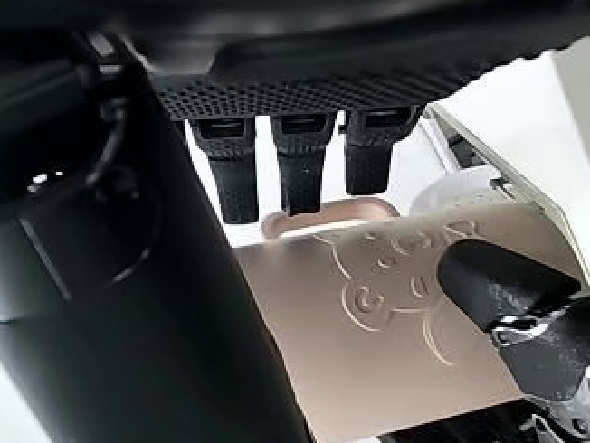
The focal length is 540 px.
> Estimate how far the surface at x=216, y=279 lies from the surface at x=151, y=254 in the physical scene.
Approx. 0.010 m.
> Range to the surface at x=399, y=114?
Approx. 0.131 m.
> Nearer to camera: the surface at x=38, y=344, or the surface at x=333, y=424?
The surface at x=38, y=344.
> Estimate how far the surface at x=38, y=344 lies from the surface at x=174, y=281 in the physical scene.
Approx. 0.017 m.
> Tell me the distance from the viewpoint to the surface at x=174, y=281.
Approx. 0.062 m.
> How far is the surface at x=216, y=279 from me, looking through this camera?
Approx. 0.067 m.
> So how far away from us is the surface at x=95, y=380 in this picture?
Approx. 0.061 m.
